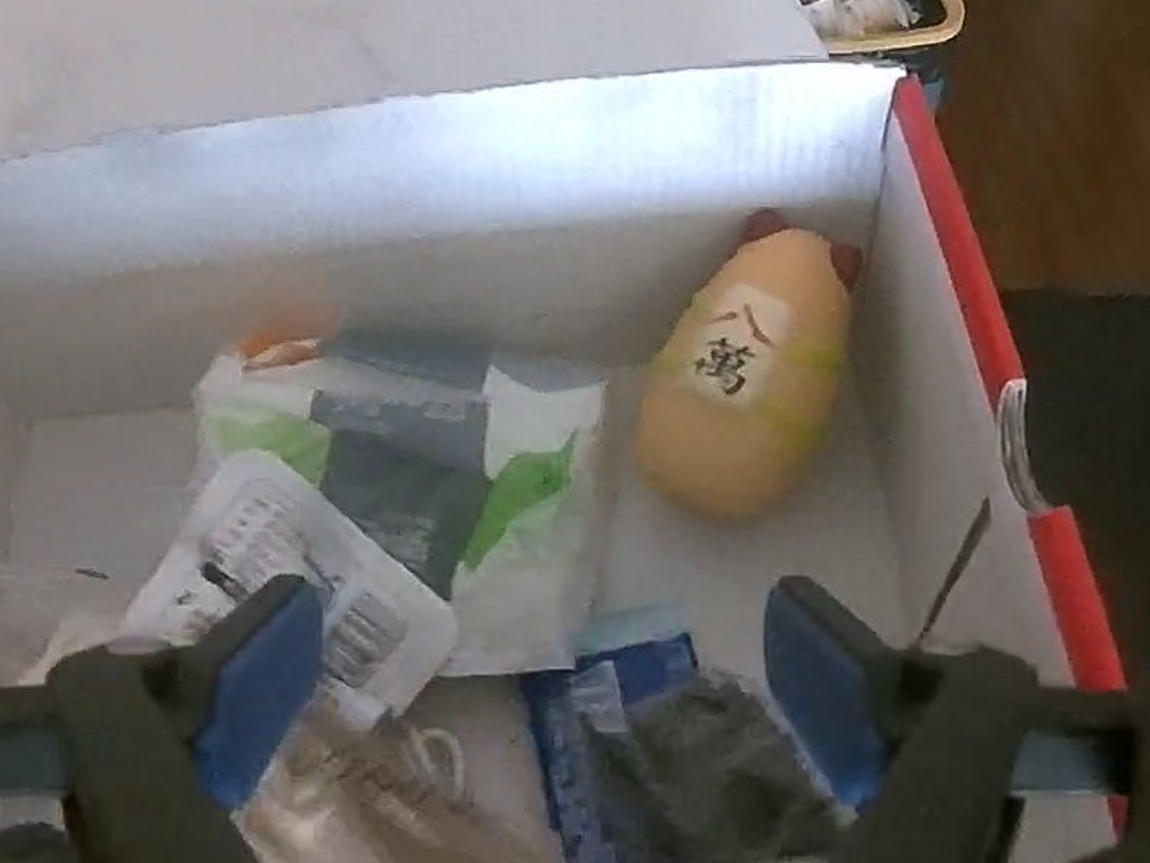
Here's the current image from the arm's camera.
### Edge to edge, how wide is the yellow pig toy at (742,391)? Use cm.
About 4.7 centimetres across.

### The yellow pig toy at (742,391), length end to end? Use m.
close to 0.080 metres

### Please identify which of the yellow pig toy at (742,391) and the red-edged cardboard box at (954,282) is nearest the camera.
The closer one is the red-edged cardboard box.

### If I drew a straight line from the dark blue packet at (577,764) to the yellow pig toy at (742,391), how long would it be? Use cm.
Estimated: 9.9 centimetres.

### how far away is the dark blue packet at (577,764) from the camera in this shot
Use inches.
Close to 9.9 inches.

